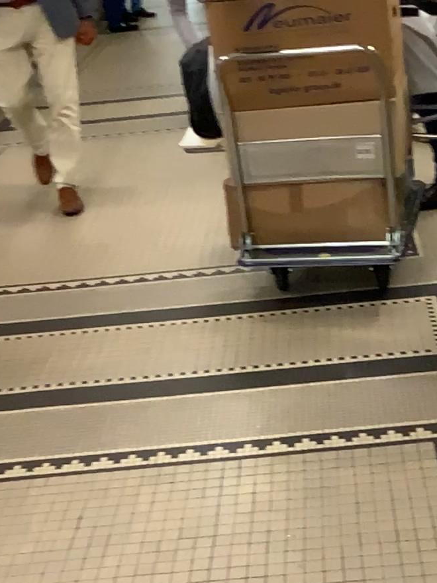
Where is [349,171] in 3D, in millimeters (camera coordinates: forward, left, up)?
(3596, -446, 406)

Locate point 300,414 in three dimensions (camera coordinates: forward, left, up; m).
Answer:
(3.09, -0.24, -0.36)

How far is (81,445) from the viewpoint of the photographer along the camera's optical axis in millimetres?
3093

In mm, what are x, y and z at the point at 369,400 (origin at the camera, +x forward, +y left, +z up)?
(3118, -450, -323)

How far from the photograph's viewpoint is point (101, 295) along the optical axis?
13.7 feet

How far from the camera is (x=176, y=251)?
4.55m

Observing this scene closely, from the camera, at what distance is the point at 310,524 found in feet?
8.41

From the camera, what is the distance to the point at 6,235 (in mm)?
5021

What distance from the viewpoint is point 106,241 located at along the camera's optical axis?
480 centimetres

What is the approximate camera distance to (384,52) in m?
3.48

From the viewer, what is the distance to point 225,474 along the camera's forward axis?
9.32 ft

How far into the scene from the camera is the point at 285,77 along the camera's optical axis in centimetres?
354
